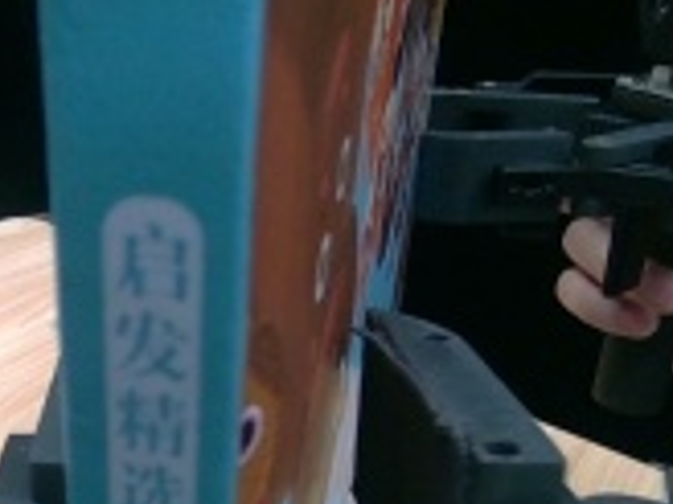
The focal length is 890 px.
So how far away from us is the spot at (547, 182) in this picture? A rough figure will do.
10 inches
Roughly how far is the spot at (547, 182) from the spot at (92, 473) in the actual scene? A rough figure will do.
9 inches
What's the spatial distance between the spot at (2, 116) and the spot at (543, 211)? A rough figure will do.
60 inches
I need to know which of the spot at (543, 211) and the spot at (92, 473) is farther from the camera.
the spot at (543, 211)
